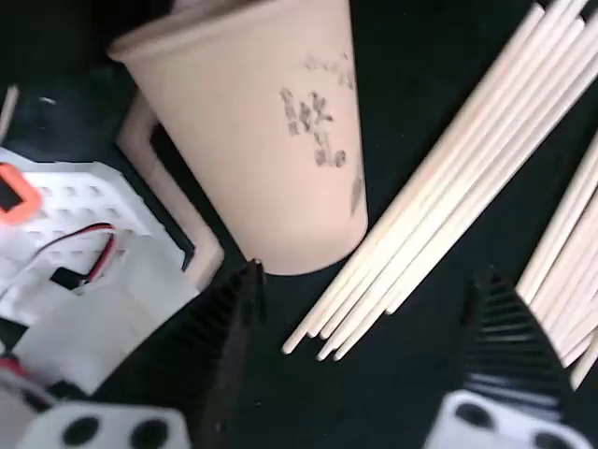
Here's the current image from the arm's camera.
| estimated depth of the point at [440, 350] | 240mm |
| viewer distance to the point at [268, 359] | 230mm |
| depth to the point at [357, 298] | 217mm |
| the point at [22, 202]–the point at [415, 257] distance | 172mm |
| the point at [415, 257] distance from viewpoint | 212mm |
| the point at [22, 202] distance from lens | 158mm |
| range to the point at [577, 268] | 221mm |
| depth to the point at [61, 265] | 174mm |
